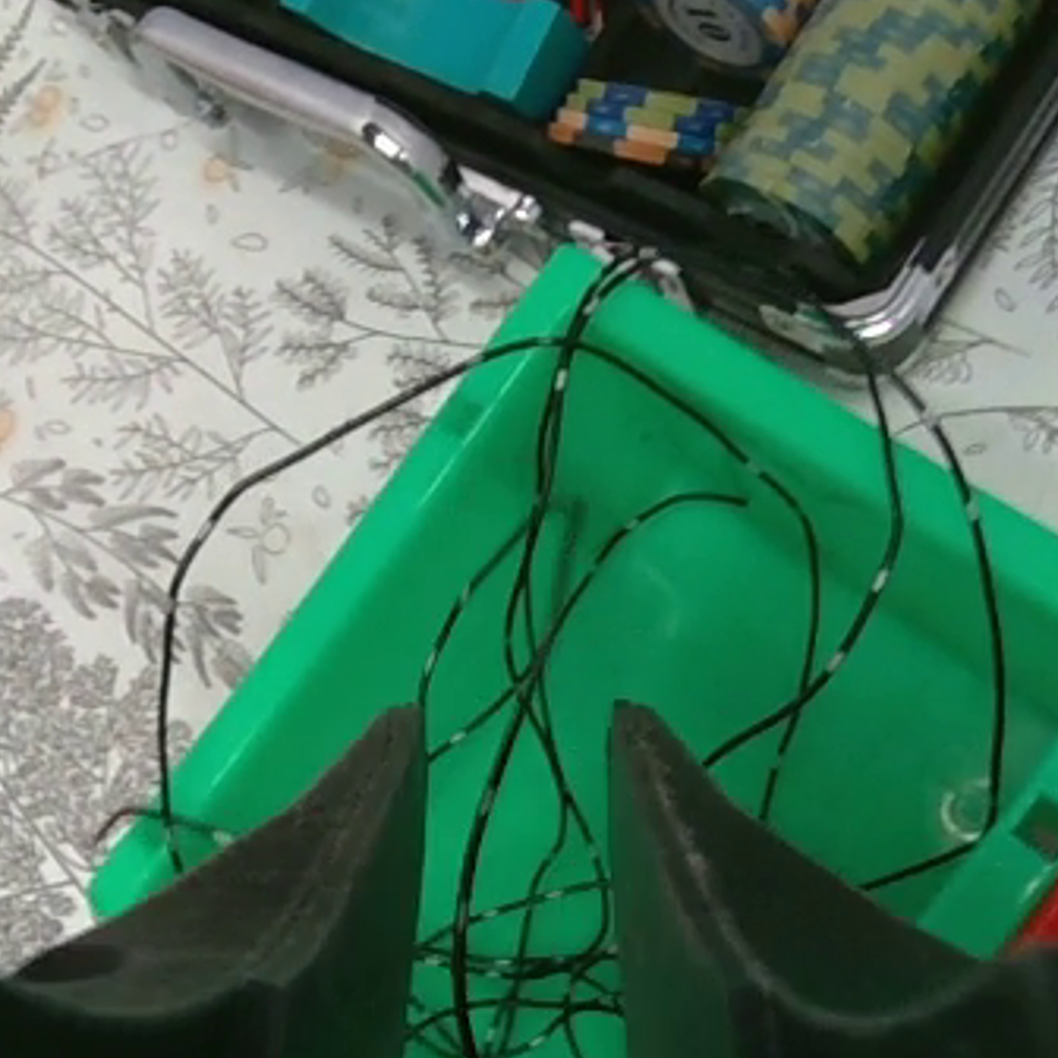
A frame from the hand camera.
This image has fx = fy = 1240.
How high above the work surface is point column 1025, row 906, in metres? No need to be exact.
0.08 m.

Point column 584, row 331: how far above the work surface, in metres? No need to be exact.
0.08 m.

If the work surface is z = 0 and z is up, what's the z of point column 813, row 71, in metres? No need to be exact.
0.05 m.

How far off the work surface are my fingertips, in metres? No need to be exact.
0.12 m.

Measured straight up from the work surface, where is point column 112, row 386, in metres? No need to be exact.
0.00 m.

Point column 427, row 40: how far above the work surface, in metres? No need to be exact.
0.03 m.

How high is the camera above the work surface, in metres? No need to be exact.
0.26 m.

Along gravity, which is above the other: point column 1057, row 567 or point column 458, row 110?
Point column 1057, row 567.

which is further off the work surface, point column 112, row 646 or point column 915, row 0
Point column 915, row 0.

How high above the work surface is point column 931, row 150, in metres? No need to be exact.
0.03 m.

